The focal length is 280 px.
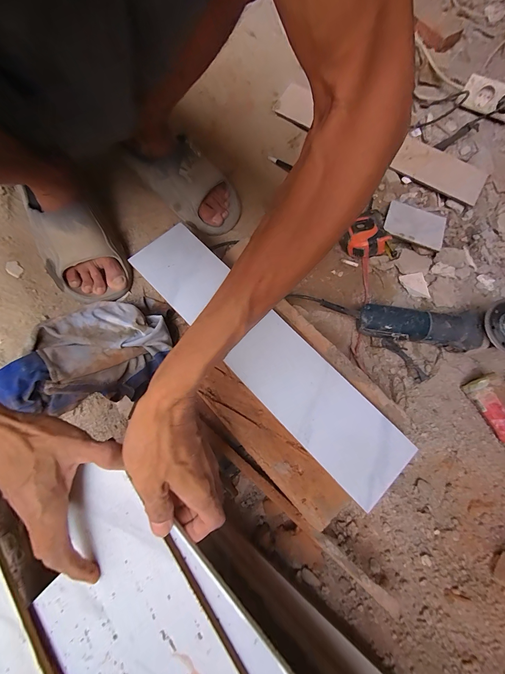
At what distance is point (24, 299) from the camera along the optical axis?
1.577ft

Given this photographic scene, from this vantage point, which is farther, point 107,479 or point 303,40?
point 107,479

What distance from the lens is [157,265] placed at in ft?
1.47

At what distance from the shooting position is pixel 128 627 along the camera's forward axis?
27.9 cm

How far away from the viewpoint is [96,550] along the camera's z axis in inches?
11.29

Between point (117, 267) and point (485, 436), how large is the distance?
699 mm

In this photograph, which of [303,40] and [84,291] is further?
[84,291]

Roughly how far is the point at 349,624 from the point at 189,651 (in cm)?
23.3

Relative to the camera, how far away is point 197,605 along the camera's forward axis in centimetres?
25.6

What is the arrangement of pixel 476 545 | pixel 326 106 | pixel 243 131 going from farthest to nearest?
pixel 243 131
pixel 476 545
pixel 326 106

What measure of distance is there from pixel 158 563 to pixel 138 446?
5.40 inches

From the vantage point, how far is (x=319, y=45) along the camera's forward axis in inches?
6.45

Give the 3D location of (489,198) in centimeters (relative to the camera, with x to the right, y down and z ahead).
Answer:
(53.1, -31.0, 62.9)

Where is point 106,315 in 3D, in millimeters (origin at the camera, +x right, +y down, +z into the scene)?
(-224, -33, 430)

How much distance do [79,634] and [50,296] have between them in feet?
1.53

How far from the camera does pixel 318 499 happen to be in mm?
356

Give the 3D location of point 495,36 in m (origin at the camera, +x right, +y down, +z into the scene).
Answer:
(0.714, -0.881, 0.824)

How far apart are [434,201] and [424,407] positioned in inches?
17.85

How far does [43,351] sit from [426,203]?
0.78 m

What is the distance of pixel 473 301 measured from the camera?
559mm

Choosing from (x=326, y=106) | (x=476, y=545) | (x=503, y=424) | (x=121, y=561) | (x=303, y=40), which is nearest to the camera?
(x=303, y=40)

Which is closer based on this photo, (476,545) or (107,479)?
(107,479)

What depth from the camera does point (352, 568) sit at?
36.3 cm
